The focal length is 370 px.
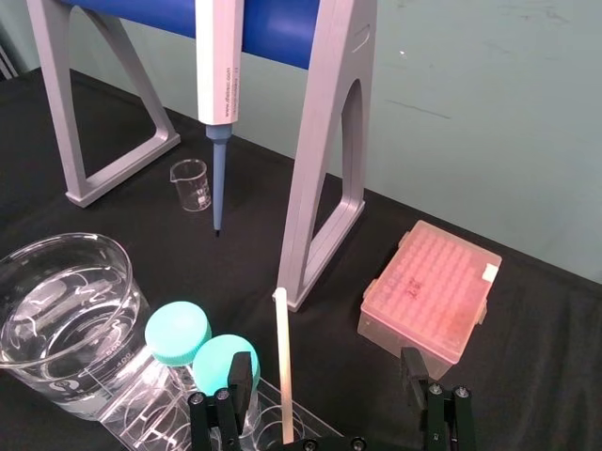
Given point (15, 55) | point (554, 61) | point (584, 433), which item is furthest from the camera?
point (15, 55)

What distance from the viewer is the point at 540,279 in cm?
38.4

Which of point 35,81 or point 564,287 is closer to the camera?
point 564,287

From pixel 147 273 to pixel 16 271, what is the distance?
140 millimetres

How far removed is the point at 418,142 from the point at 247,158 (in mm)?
358

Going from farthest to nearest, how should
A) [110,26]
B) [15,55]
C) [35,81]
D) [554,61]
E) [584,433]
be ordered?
[15,55], [35,81], [554,61], [110,26], [584,433]

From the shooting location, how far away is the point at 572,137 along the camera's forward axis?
559 mm

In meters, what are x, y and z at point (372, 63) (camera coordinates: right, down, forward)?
(0.049, -0.123, 0.270)

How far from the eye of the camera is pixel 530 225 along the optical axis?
0.690 meters

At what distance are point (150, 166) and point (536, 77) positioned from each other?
0.559 m

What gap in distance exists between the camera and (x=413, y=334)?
289 millimetres

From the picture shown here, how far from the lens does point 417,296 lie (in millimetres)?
307

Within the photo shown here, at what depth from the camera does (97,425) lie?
0.909 ft

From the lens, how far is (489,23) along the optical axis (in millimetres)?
521

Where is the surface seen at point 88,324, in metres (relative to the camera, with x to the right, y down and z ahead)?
(-0.163, 0.071, 0.277)

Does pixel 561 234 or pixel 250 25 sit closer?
pixel 250 25

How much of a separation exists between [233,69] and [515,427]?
1.119ft

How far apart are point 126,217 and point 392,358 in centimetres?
32.6

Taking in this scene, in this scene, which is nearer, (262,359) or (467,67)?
(262,359)

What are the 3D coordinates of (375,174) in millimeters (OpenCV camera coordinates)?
(154, -124, 806)

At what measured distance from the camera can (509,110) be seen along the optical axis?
1.903ft

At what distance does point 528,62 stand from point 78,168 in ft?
1.996

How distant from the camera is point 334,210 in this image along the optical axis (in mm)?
422
